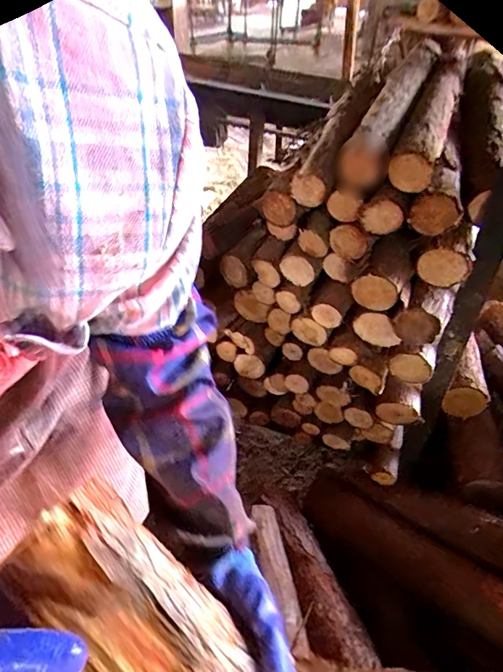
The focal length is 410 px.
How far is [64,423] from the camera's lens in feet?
1.875

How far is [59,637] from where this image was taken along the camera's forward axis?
0.840 feet

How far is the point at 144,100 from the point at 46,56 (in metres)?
0.042

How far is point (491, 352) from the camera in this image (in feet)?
4.206

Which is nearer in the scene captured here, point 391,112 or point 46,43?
point 46,43

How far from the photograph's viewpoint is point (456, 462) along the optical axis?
1140mm

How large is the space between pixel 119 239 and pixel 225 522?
0.274 m

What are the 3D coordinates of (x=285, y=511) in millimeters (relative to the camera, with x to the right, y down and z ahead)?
(83, 433, 1006)

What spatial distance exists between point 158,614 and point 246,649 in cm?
8.0

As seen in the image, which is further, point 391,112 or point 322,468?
point 322,468

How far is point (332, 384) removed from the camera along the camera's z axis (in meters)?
0.908

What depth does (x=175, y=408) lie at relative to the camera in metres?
0.366

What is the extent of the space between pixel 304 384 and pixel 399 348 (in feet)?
0.806

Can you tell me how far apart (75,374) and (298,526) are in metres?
0.687

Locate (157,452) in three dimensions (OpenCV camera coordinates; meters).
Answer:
(-0.086, 0.107, 0.375)

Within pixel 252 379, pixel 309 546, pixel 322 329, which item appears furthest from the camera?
pixel 252 379

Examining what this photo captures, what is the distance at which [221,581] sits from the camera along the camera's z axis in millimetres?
354

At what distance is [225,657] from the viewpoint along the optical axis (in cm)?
30.5

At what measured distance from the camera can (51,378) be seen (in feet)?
1.611

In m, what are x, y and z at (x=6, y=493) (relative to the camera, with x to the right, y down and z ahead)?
(-0.354, 0.228, 0.588)

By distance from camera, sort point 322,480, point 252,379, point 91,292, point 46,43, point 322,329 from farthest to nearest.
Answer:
point 322,480
point 252,379
point 322,329
point 91,292
point 46,43

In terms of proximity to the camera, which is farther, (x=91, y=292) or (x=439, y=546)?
(x=439, y=546)

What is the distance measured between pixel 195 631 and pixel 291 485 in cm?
101.3
